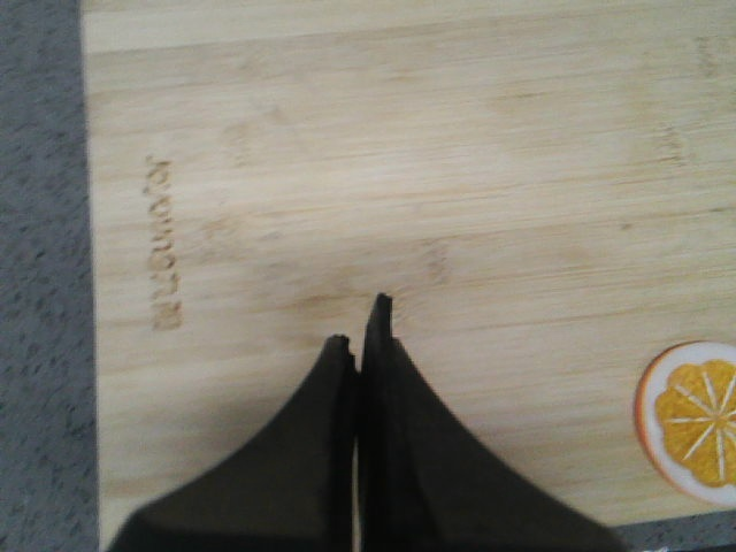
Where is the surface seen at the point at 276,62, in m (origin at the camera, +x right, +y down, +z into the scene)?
(-0.039, -0.079, 0.237)

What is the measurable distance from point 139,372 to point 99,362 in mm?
15

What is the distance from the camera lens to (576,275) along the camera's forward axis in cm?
21.8

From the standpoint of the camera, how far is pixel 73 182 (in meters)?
0.238

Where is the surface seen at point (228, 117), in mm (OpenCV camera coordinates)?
(-57, -54, 230)

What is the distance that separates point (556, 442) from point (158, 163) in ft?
0.599

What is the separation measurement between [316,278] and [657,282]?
0.429 feet

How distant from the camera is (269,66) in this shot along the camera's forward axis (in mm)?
236

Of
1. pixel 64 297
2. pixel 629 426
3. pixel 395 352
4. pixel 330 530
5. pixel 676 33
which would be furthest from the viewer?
pixel 676 33

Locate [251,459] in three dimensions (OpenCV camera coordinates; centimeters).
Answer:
(-1.5, 2.7, 7.3)

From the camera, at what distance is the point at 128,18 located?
239mm

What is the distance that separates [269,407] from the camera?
7.92 inches

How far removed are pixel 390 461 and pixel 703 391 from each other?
6.76 inches

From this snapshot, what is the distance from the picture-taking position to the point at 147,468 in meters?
0.194

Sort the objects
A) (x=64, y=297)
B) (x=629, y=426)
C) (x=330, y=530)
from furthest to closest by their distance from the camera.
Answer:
(x=64, y=297)
(x=629, y=426)
(x=330, y=530)

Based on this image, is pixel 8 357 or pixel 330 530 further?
pixel 8 357

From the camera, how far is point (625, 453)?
0.662ft

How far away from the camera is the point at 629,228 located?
0.224m

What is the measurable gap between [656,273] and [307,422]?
0.181m

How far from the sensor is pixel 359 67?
0.238 m

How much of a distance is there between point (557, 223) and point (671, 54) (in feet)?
0.312

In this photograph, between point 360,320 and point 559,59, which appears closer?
point 360,320

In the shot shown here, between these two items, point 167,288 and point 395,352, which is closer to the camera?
point 395,352
